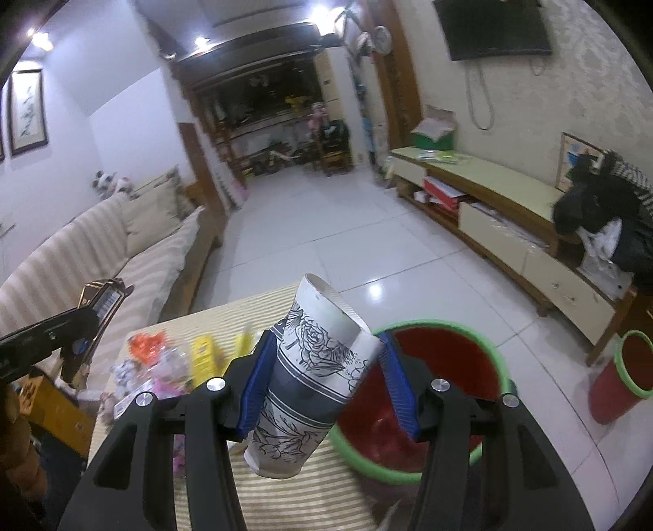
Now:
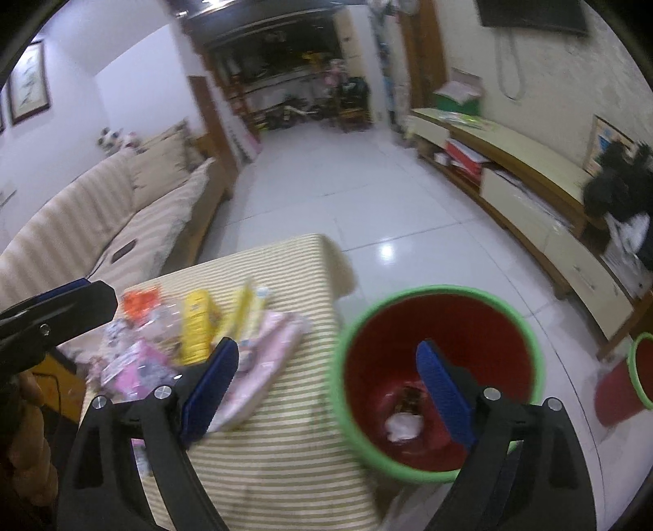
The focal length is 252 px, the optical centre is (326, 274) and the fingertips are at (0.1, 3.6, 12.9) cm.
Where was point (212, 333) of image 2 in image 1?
[218, 372]
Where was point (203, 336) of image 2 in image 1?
[212, 374]
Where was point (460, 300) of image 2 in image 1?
[434, 331]
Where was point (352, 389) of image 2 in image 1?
[344, 414]
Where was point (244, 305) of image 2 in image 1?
[244, 348]
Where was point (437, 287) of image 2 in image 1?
[413, 322]
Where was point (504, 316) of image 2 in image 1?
[475, 343]
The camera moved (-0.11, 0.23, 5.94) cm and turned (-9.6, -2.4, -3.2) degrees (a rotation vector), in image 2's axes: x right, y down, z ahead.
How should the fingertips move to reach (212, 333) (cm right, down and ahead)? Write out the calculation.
Match in image 1: (218, 372)
Lens distortion: too large to triangulate
Estimated depth ≈ 30.7 cm
Right of the camera ≈ -15.5 cm
Down from the camera ≈ 7.8 cm
Offset = (right, down, depth) − fingertips = (-15.5, 7.8, 30.7) − (0.1, 3.6, 12.9) = (-15.6, 4.2, 17.8) cm
Between the fingers? no
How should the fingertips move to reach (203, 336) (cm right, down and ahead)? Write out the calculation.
Match in image 1: (212, 374)
Lens distortion: too large to triangulate
Estimated depth ≈ 28.7 cm
Right of the camera ≈ -15.7 cm
Down from the camera ≈ 7.8 cm
Offset = (right, down, depth) − fingertips = (-15.7, 7.8, 28.7) − (0.1, 3.6, 12.9) = (-15.8, 4.2, 15.8) cm
Between the fingers? no
